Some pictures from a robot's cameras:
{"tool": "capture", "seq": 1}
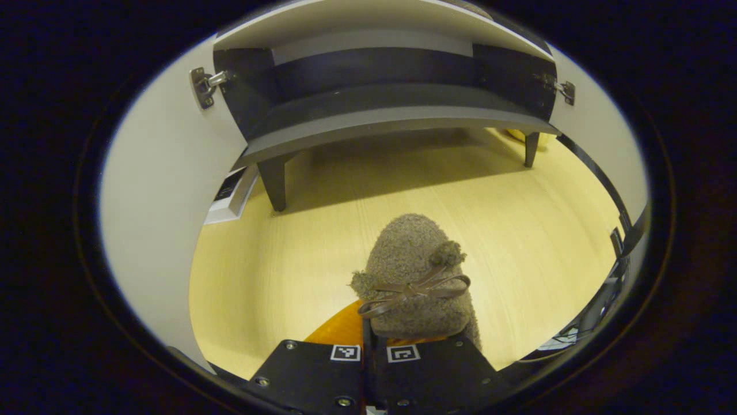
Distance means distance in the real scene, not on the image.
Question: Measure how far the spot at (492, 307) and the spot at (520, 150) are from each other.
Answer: 30.7 centimeters

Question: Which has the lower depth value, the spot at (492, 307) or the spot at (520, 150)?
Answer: The spot at (492, 307)

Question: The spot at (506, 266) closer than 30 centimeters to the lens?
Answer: Yes

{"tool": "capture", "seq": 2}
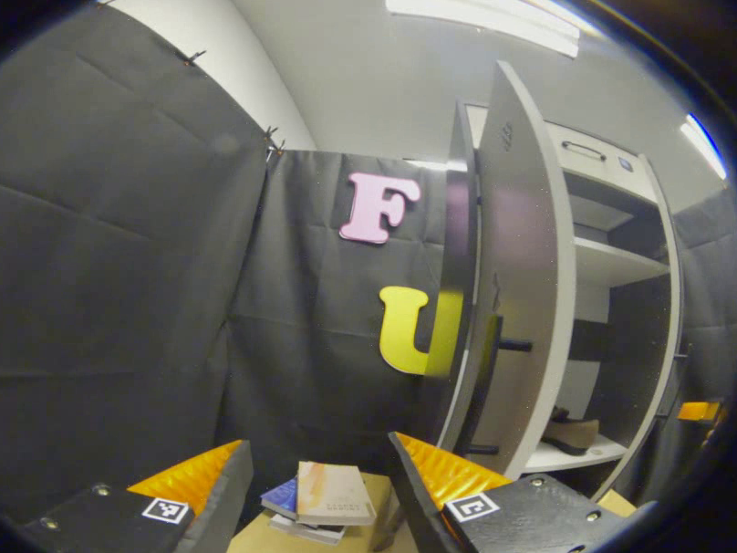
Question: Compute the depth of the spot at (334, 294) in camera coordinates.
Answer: 55.6 centimeters

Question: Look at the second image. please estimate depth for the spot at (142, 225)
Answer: 28.0 centimeters

